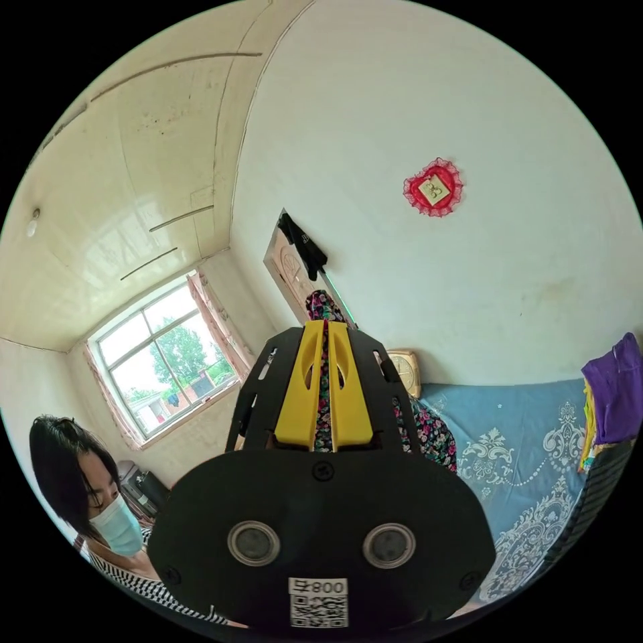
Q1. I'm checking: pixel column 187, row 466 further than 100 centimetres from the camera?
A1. yes

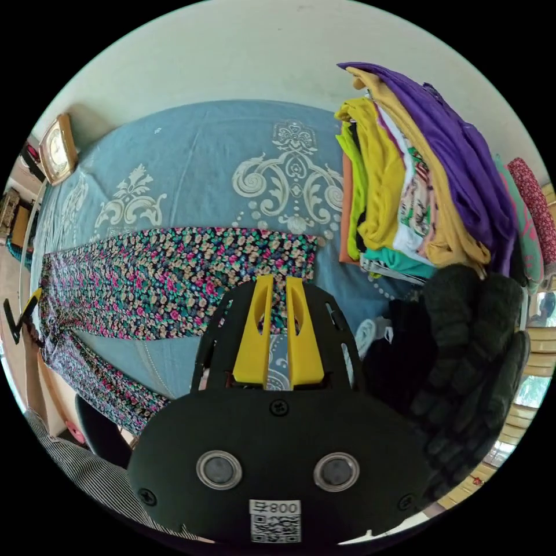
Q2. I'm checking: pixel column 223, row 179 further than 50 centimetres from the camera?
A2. no

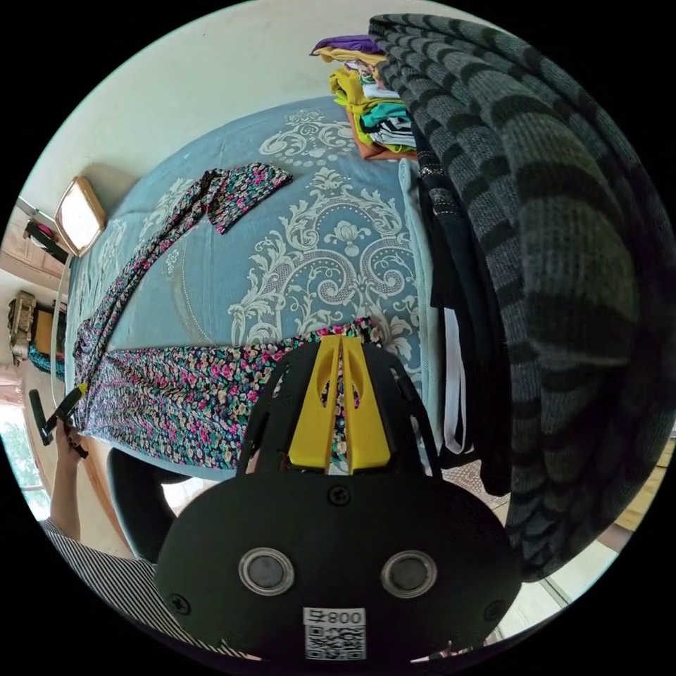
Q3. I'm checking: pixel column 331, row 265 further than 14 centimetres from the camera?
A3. yes

